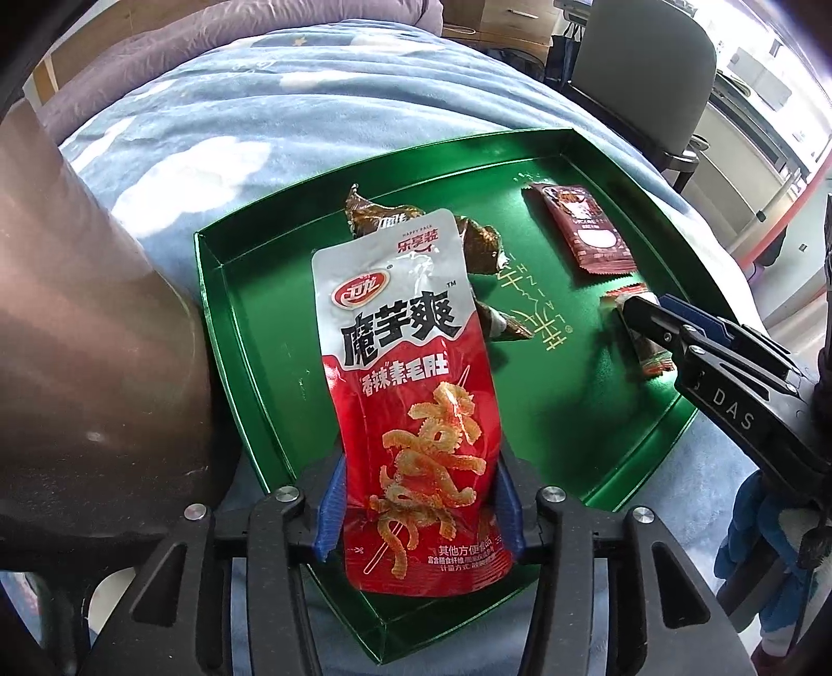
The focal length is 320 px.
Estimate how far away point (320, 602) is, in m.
0.101
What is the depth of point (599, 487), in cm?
12.9
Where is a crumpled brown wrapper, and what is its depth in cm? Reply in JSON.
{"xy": [388, 221], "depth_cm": 13.2}
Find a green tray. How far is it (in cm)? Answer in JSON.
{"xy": [250, 323], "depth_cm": 15.1}
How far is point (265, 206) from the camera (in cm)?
14.9
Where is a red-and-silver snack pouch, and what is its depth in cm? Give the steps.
Location: (411, 406)
Endpoints: (336, 413), (496, 396)
Size in the image = sqrt((496 - 336)^2 + (413 - 396)^2) = 161 px
Actual size ≈ 5.3 cm
Depth = focal length * actual size / size in the image = 320 * 5.3 / 161 = 10.5 cm
